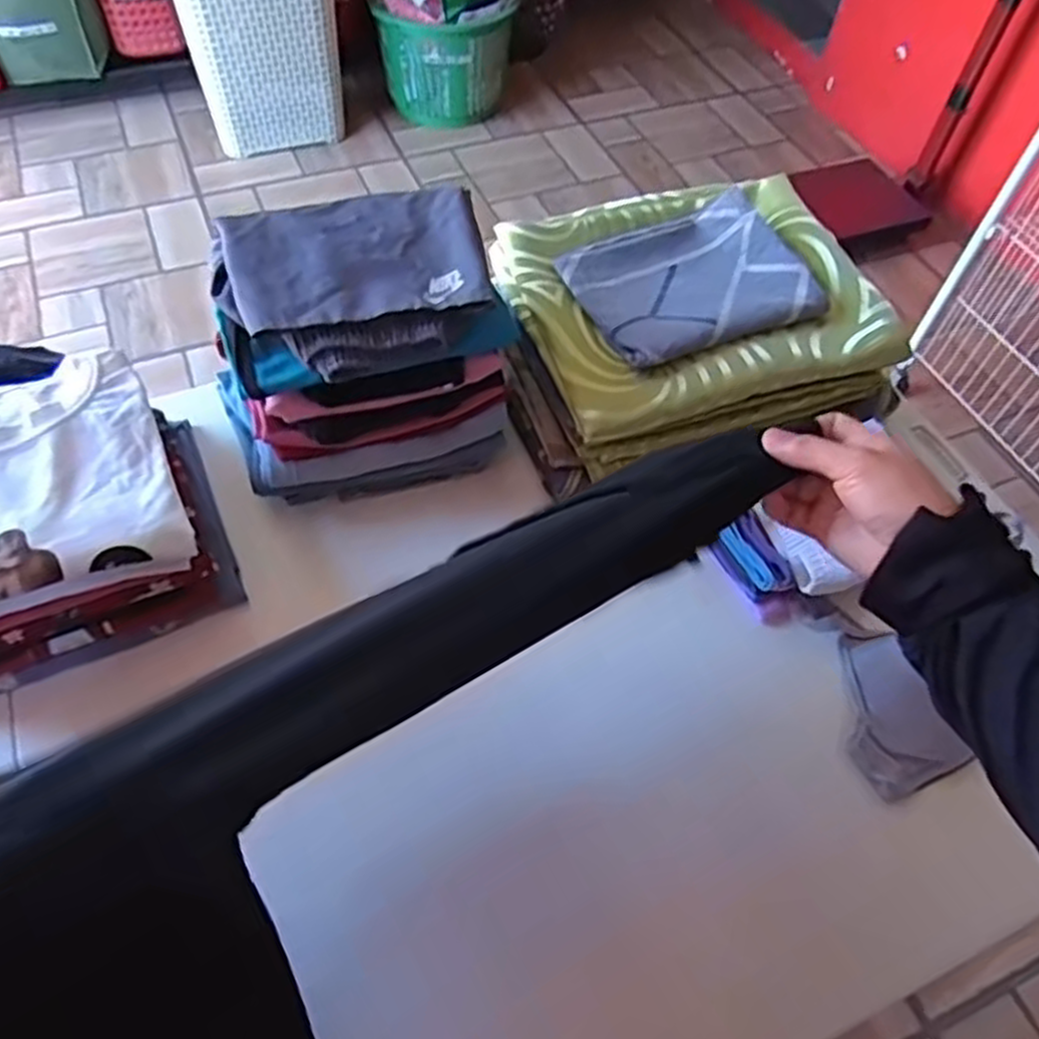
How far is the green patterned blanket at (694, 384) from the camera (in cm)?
78.5
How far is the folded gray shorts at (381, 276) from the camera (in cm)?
63.6
